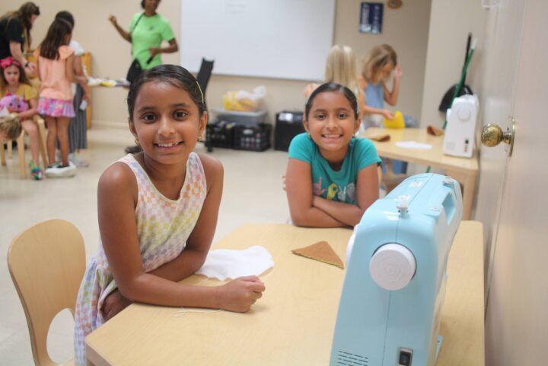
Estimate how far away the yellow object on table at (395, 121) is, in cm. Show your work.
Edge pixels: (382, 120), (404, 120)
Real size ≈ 15.3 cm
Size in the image = 404 − 382 = 22 px
Focal length ≈ 530 px
Distance = focal length × real size ÷ size in the image = 530 × 15.3 ÷ 22 = 368.6 cm
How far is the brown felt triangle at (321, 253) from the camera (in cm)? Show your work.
Edge pixels: (291, 250), (344, 266)
Real size ≈ 15.2 cm
Size in the image = √((344 − 291)² + (266 − 250)²) = 55 px
Distance = focal length × real size ÷ size in the image = 530 × 15.2 ÷ 55 = 146.5 cm
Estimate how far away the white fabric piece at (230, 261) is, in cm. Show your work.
Edge pixels: (198, 271), (274, 263)
Real size ≈ 19.8 cm
Size in the image = √((274 − 198)² + (271 − 263)²) = 76 px
Distance = focal length × real size ÷ size in the image = 530 × 19.8 ÷ 76 = 138.1 cm
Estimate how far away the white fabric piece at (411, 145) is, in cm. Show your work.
Edge pixels: (394, 143), (432, 147)
Real size ≈ 22.2 cm
Size in the image = √((432 − 394)² + (147 − 143)²) = 38 px
Distance = focal length × real size ÷ size in the image = 530 × 22.2 ÷ 38 = 309.6 cm
